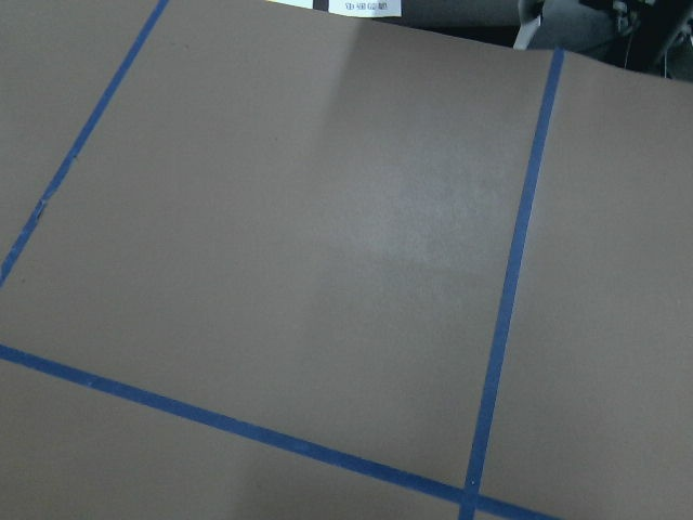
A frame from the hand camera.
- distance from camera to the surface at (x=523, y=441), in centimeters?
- 35 centimeters
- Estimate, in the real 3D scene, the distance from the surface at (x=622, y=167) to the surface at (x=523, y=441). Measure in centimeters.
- 25 centimeters
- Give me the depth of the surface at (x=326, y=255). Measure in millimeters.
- 406 millimeters
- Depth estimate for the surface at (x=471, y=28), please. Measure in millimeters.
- 503 millimeters
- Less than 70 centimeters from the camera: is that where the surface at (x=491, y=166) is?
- yes
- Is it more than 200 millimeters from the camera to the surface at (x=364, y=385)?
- yes
